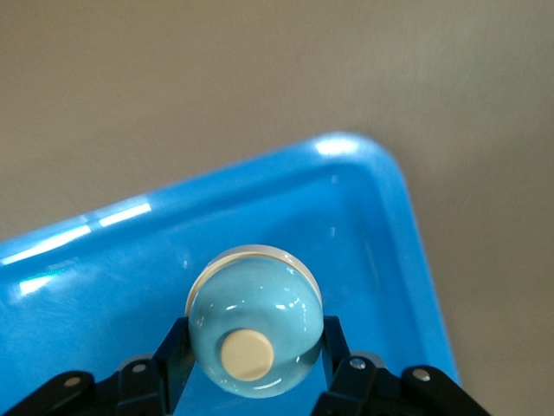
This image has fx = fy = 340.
**Question:** Please check if the light-blue bell's width goes beyond 76 millimetres.
**Answer:** no

**Question:** distance from camera to the light-blue bell, in millimeters? Use a full sentence.
**Answer:** From the look of it, the light-blue bell is 123 millimetres from the camera.

